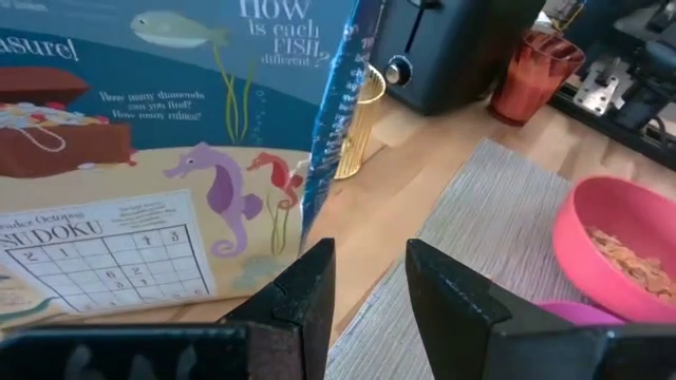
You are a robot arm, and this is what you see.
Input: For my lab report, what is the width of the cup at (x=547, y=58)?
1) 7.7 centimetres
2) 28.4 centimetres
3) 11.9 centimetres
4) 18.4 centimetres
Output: 1
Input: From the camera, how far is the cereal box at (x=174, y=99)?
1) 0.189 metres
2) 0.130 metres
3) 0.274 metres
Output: 2
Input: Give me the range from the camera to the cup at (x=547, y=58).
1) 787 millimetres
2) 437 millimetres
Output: 2
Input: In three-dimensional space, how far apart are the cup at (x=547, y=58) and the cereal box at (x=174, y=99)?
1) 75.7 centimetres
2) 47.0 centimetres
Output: 2
